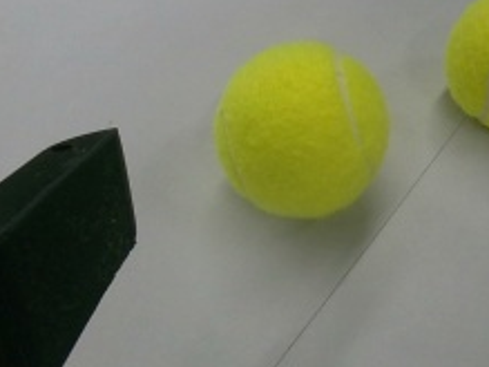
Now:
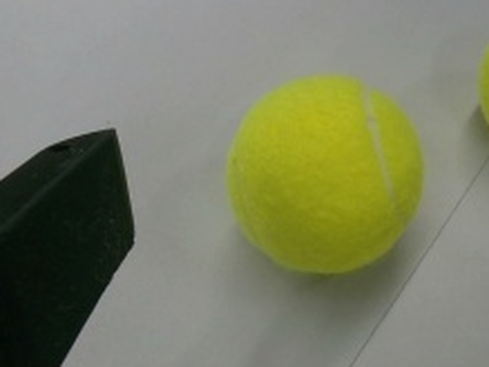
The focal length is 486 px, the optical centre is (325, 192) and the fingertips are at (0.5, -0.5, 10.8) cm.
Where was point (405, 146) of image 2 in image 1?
[370, 100]
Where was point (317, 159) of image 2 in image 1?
[292, 105]
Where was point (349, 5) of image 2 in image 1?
out of view
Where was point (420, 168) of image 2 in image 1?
[385, 123]
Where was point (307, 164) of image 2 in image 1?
[283, 109]
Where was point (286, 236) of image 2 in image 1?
[265, 173]
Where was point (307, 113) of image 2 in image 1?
[284, 66]
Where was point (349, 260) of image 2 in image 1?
[321, 198]
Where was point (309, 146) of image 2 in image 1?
[285, 94]
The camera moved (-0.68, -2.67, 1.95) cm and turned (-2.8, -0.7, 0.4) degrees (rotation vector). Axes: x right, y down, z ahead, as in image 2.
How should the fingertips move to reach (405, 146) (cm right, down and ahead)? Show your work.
Same point in image 1: (370, 100)
Lens distortion: small
Corrected for the turn = (370, 100) rotated by (2.8, 0.7, -0.4) degrees = (376, 75)
Disparity in y = 75 − 146 = -71 px
Pixels from centre = 75 − 192 = -117 px
Depth = (focal length × move down − pixels from centre × move ahead) ÷ disparity = (486 × (-2.67) − (-117) × 1.95) ÷ (-71) = (-1297.62 − (-228.15)) ÷ (-71) = -1069.47 ÷ (-71) = 15.1 cm
Right of the camera = (x − centre x) × depth ÷ focal length = (405 − 325) × 15.1 ÷ 486 = 2.5 cm
Down from the camera = (y − centre y) × depth ÷ focal length = (146 − 192) × 15.1 ÷ 486 = -1.4 cm
Offset = (right, down, depth) − fingertips = (2.5, -1.4, 15.1) − (0.5, -0.5, 10.8) = (2.0, -0.9, 4.3) cm
Is that point where the fingertips would close? no
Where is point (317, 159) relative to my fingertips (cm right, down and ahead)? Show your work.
Same point in image 1: (292, 105)
Lens distortion: small
Corrected for the turn = (292, 105) rotated by (2.8, 0.7, -0.4) degrees = (297, 81)
Disparity in y = 81 − 159 = -78 px
Pixels from centre = 81 − 192 = -111 px
Depth = (focal length × move down − pixels from centre × move ahead) ÷ disparity = (486 × (-2.67) − (-111) × 1.95) ÷ (-78) = (-1297.62 − (-216.45)) ÷ (-78) = -1081.17 ÷ (-78) = 13.9 cm
Right of the camera = (x − centre x) × depth ÷ focal length = (317 − 325) × 13.9 ÷ 486 = -0.2 cm
Down from the camera = (y − centre y) × depth ÷ focal length = (159 − 192) × 13.9 ÷ 486 = -0.9 cm
Offset = (right, down, depth) − fingertips = (-0.2, -0.9, 13.9) − (0.5, -0.5, 10.8) = (-0.7, -0.4, 3.1) cm
Is that point where the fingertips would close? no
